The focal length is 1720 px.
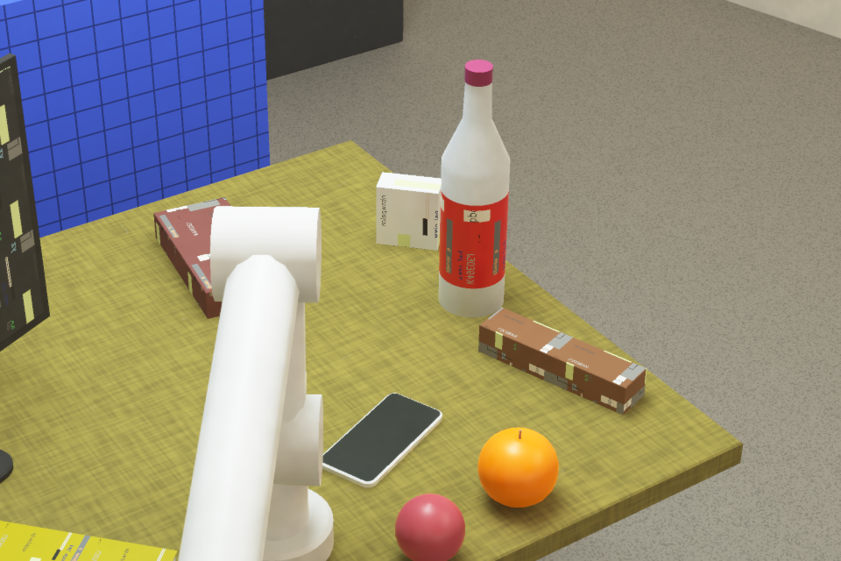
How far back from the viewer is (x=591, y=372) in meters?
1.828

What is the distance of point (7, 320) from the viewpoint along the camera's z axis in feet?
5.846

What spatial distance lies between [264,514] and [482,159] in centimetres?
64.5

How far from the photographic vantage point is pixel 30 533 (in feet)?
5.309

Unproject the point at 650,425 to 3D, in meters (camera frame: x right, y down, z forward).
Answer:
(0.242, 0.153, 1.815)

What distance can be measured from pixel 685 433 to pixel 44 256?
0.799 metres

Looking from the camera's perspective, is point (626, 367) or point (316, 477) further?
point (626, 367)

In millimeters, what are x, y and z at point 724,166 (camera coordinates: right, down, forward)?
(620, -231, 3512)

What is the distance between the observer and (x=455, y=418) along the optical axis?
182.1 cm

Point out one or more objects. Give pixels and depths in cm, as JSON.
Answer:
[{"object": "ball", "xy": [430, 529], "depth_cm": 159.4}, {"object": "box", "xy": [562, 360], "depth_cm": 184.6}]

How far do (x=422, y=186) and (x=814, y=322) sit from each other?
1234mm

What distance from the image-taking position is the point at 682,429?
181.0 cm

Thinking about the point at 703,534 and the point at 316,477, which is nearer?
the point at 316,477

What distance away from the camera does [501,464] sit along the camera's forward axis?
1.664 m

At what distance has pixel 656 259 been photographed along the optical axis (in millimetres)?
3221

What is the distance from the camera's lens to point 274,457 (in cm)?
137.6

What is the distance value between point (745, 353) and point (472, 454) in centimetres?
131.0

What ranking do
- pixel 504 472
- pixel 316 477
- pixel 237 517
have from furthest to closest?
pixel 504 472
pixel 316 477
pixel 237 517
